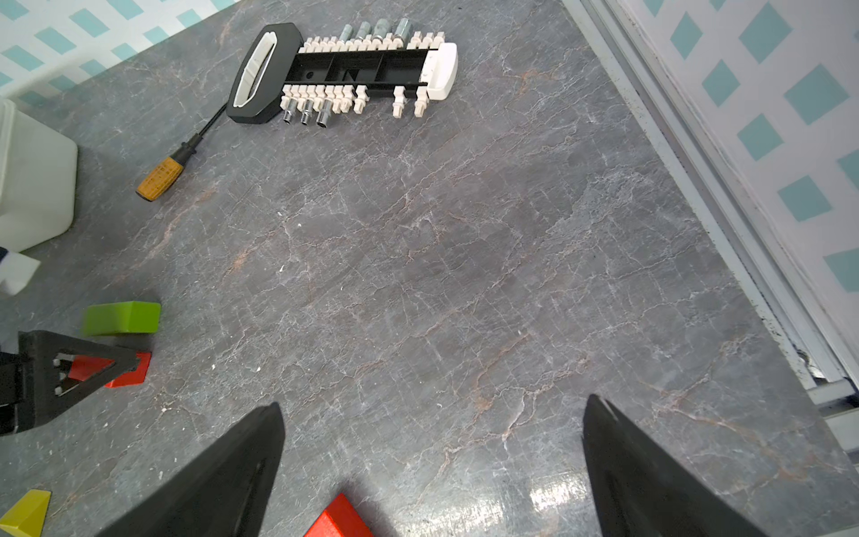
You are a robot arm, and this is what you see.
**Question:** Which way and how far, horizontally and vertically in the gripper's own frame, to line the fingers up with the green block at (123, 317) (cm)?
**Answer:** Left 31 cm, down 10 cm

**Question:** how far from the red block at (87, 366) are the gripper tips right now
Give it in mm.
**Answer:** Around 399 mm

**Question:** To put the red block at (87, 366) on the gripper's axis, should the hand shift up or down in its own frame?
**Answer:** Down

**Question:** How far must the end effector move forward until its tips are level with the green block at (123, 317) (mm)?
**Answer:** Around 185 mm

